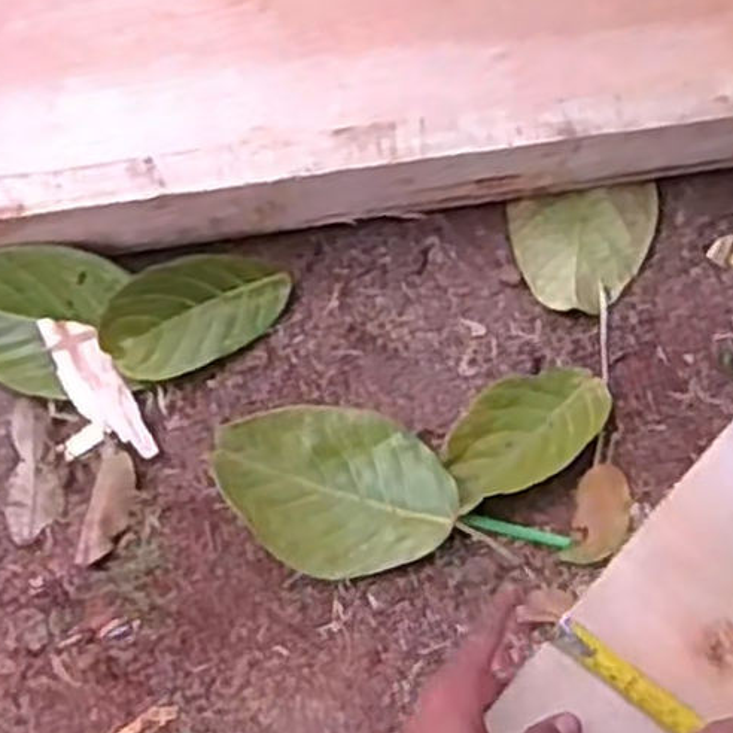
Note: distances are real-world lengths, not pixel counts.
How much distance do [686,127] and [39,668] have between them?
0.582 m

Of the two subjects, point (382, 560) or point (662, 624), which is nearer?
point (662, 624)

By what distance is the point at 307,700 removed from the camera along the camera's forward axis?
708mm

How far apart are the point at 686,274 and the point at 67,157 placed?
493 millimetres

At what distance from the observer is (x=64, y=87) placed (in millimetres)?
955

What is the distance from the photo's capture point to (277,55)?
932 mm

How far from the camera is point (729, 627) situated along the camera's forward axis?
1.821 ft

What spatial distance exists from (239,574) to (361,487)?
102 millimetres

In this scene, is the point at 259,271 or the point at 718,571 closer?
the point at 718,571

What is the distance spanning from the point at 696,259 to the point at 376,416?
0.883 ft

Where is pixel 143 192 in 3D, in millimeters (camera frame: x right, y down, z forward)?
(-154, -121, 818)

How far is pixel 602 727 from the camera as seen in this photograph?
1.673 feet

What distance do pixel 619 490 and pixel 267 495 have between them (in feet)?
0.800

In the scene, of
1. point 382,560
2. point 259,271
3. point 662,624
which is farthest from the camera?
point 259,271

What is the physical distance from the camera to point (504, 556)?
0.721 meters

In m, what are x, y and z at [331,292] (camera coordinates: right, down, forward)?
(-0.024, -0.055, 0.845)

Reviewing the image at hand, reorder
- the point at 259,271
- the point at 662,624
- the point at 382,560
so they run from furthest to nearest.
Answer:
the point at 259,271, the point at 382,560, the point at 662,624

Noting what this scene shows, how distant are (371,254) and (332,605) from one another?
10.83 inches

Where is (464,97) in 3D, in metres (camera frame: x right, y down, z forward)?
(0.081, -0.214, 0.884)

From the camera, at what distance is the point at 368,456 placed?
0.768m

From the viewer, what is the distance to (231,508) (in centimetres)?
77.4

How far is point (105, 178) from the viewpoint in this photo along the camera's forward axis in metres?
0.823
